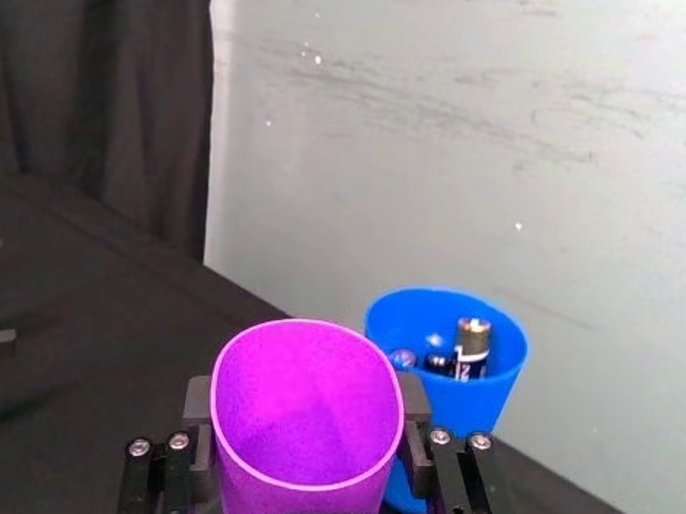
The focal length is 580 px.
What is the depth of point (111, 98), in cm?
87.2
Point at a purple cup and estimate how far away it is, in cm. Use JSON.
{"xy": [306, 395], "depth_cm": 16.9}
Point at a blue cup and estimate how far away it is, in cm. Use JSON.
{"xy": [415, 319], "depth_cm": 25.7}
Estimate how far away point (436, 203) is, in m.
0.74
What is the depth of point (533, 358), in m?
0.70
